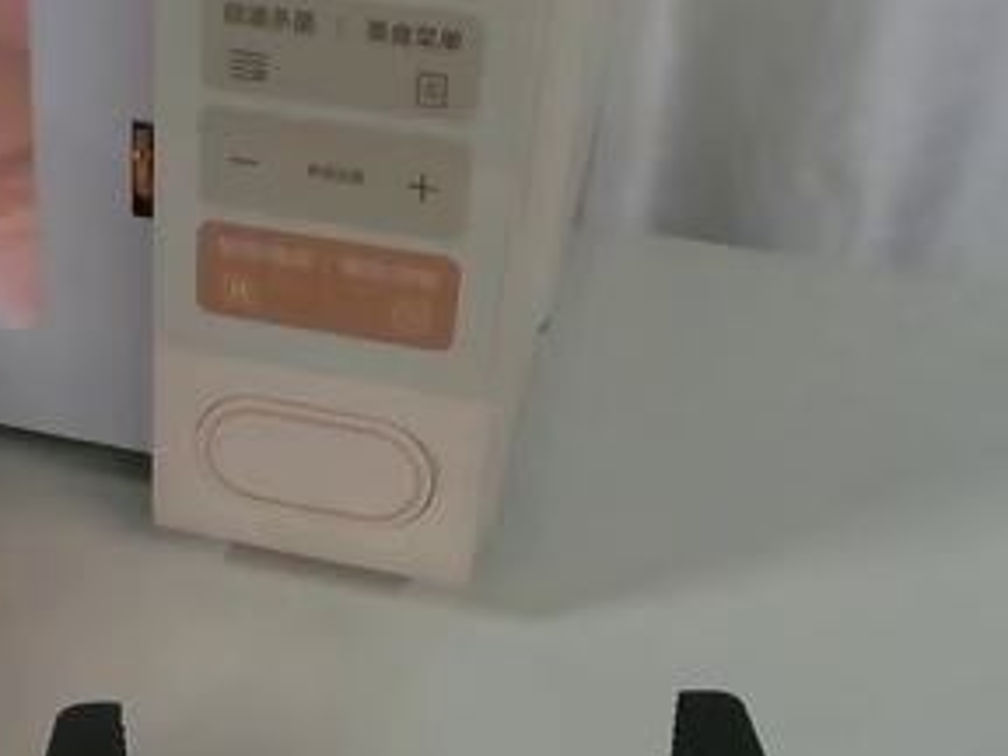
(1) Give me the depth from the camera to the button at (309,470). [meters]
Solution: 0.328 meters
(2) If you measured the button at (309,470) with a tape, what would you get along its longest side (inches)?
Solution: 2.3 inches
